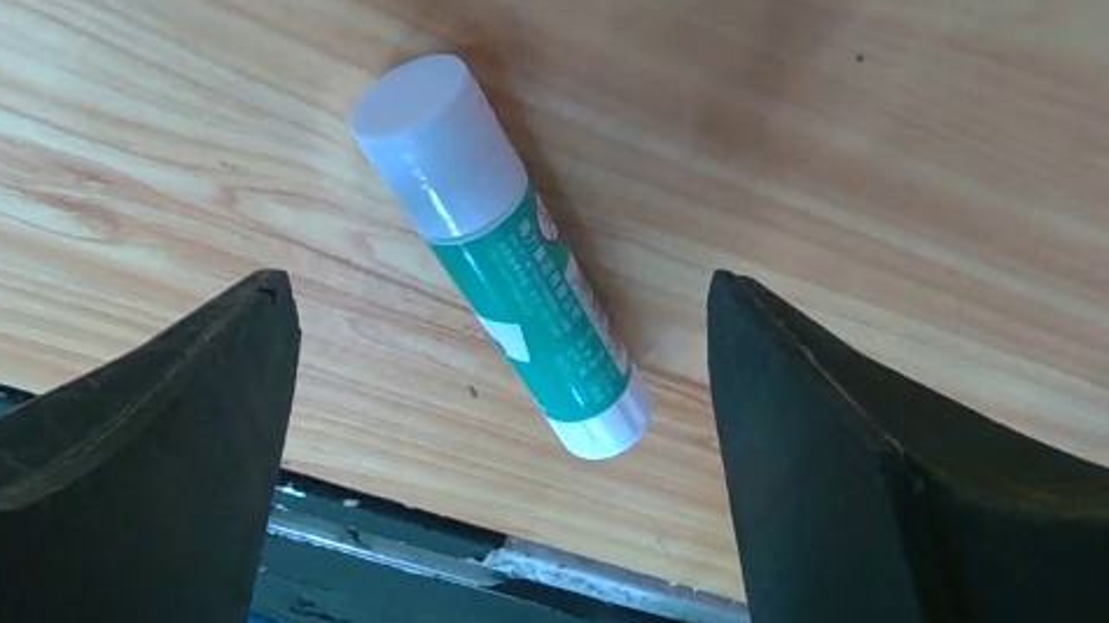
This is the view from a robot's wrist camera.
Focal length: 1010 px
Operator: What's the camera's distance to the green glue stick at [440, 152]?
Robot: roughly 14.5 cm
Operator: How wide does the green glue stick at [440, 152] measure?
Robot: roughly 1.8 cm
